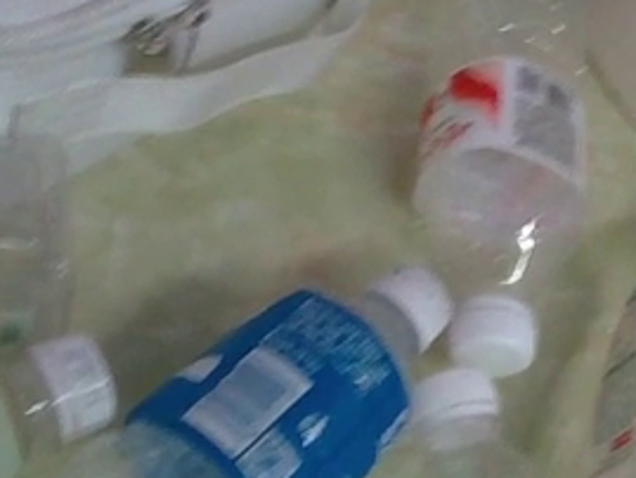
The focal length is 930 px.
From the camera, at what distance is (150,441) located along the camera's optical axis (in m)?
0.266

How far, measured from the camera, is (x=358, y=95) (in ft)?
1.392

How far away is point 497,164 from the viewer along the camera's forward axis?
1.151 feet

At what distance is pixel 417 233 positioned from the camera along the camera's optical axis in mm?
394

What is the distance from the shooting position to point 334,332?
285mm

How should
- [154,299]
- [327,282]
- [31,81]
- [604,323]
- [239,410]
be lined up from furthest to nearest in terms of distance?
[604,323], [327,282], [154,299], [31,81], [239,410]

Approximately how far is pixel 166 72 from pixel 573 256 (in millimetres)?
203

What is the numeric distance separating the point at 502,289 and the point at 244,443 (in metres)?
0.133

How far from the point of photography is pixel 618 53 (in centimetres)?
46.9

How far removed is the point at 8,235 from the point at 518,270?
0.179m

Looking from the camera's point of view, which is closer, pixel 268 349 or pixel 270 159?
pixel 268 349

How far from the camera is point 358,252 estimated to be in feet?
1.244

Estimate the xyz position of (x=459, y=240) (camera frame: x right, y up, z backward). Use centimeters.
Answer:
(5.9, -0.1, -38.3)

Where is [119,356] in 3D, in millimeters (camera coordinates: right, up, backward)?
(-68, -41, -326)

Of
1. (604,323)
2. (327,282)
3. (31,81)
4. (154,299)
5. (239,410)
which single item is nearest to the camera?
(239,410)

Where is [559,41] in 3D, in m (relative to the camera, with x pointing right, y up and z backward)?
(0.103, 0.084, -0.392)

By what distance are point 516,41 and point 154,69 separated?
155mm

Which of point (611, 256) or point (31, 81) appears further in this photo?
point (611, 256)

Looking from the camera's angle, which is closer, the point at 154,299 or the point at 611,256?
the point at 154,299

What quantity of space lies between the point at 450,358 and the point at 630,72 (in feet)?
0.648

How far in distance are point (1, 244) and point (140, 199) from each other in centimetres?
7.5

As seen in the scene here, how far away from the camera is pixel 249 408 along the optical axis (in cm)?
26.3

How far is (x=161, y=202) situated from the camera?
36.3cm
